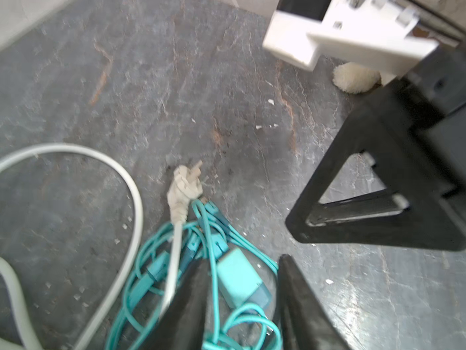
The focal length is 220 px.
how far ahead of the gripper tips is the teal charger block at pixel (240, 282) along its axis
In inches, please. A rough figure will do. 2 inches
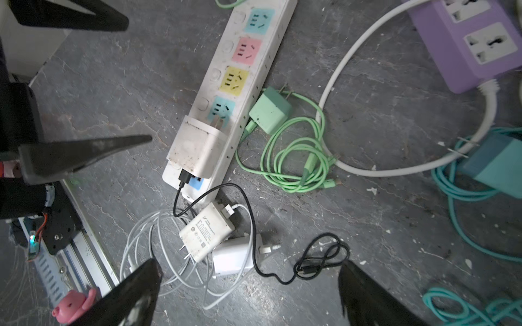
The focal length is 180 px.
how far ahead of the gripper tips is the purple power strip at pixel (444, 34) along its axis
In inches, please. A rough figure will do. 7 inches
